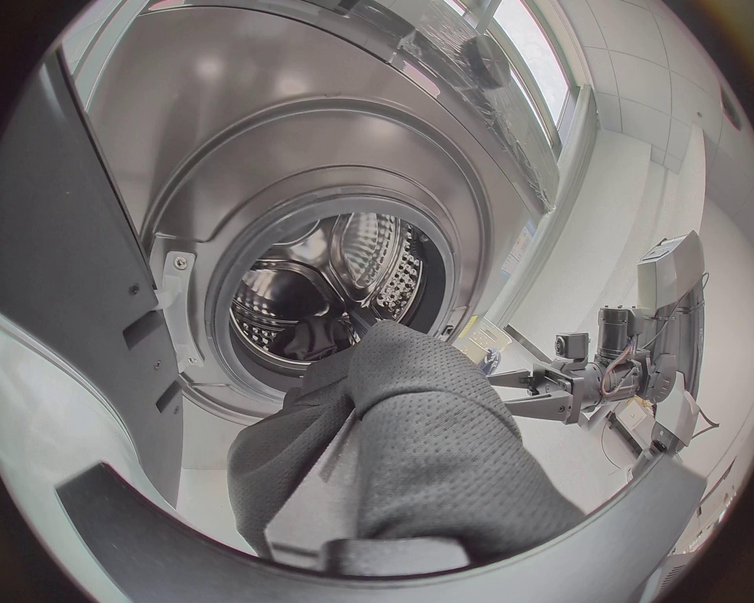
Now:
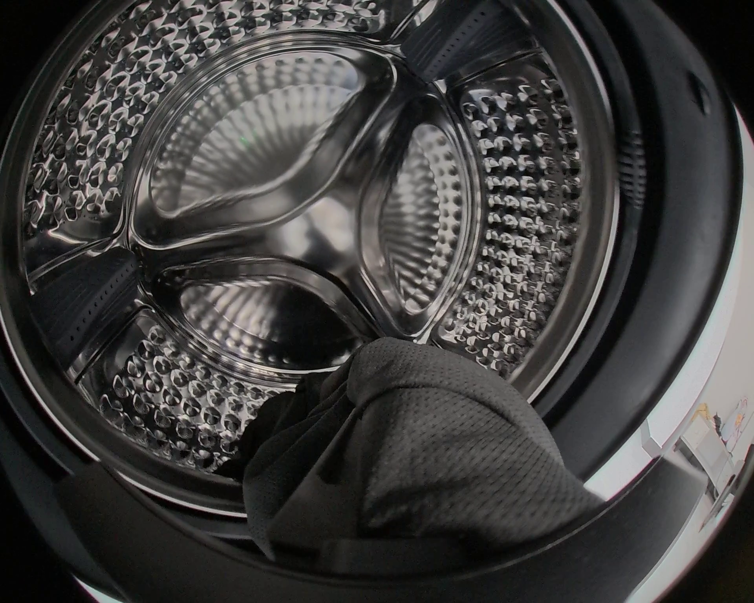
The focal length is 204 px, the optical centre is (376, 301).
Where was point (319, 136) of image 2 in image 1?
hidden
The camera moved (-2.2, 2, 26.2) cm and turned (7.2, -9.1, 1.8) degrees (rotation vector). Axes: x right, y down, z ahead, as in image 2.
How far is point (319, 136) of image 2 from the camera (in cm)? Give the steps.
In image 1: hidden, so can't triangulate
Depth by eye ≈ 16.5 cm
